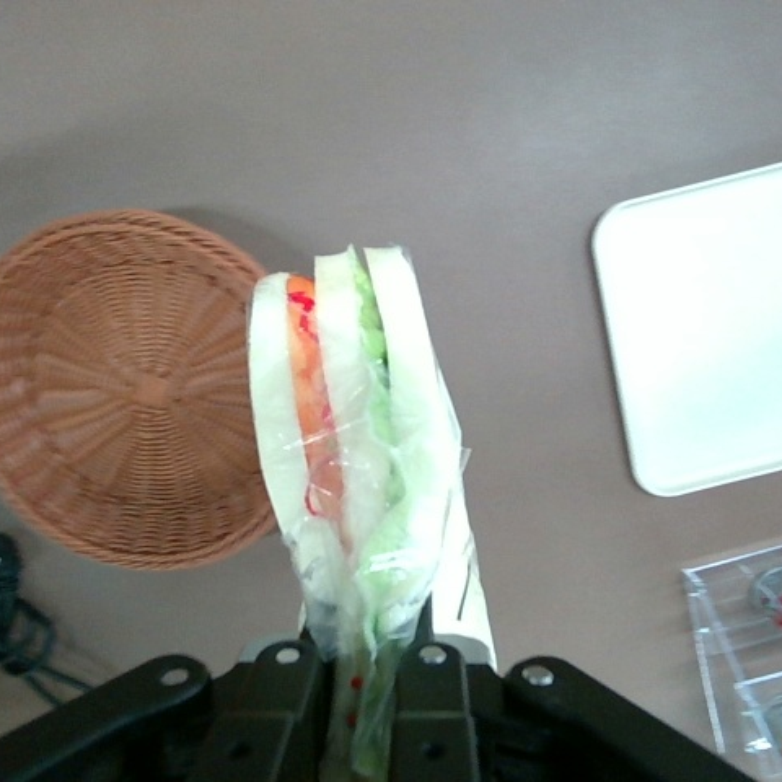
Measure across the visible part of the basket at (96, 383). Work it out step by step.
Physical size ≈ 28.6 cm
Opposite edges: (105, 213), (118, 564)
Apparent size = √((118 - 105)² + (564 - 213)²) = 351 px
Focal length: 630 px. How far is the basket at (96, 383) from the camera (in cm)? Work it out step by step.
Depth = focal length · physical size / apparent size = 630 · 28.6 / 351 = 51.3 cm
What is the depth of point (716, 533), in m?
0.593
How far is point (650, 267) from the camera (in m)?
0.532
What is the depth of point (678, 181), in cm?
51.8
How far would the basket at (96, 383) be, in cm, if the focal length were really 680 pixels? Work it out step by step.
Depth = focal length · physical size / apparent size = 680 · 28.6 / 351 = 55.4 cm
